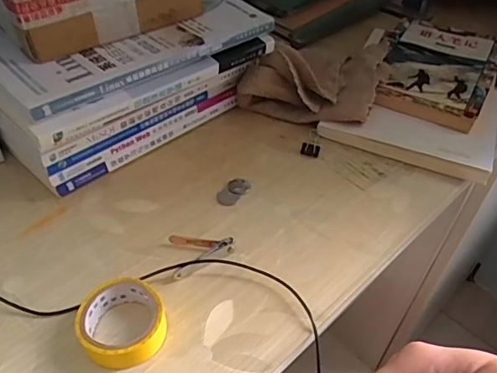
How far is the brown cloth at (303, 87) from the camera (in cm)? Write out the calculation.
Opposite edges: (241, 77), (387, 77)
Real span ~ 17.5 cm
Apparent span = 387 - 241 = 146 px
Focal length ~ 470 px
Depth = focal length * real span / apparent span = 470 * 17.5 / 146 = 56.3 cm
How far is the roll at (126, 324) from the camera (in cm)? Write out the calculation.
Opposite edges: (119, 278), (119, 370)
Real span ~ 6.7 cm
Apparent span = 370 - 278 = 92 px
Depth = focal length * real span / apparent span = 470 * 6.7 / 92 = 34.2 cm
